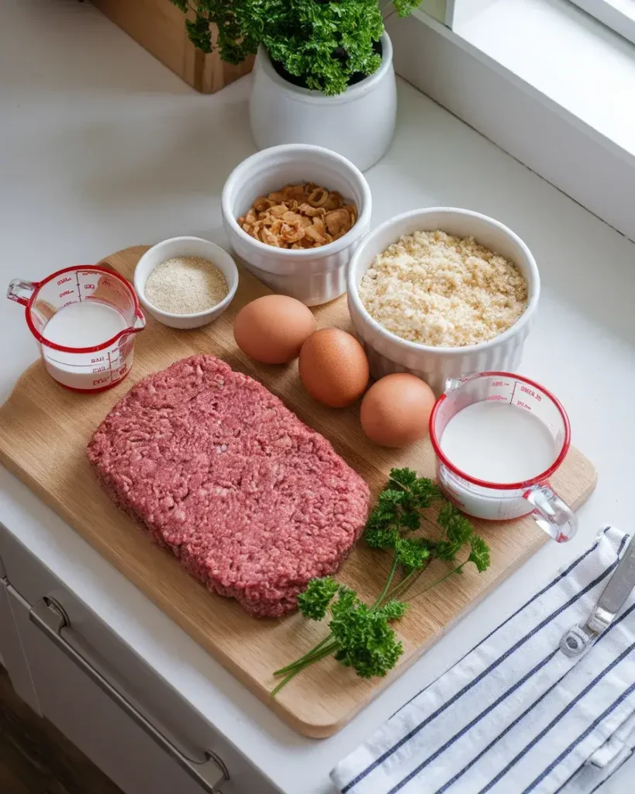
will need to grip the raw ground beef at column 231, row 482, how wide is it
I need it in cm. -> 12.5 centimeters.
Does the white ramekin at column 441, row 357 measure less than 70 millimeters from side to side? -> No.
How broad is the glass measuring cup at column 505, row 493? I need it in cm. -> 9.7 centimeters.
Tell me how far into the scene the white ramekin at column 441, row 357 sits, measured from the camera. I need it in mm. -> 1192 millimeters.
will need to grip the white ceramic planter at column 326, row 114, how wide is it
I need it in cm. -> 11.3 centimeters.
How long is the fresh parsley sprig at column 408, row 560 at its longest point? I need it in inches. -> 6.9 inches.
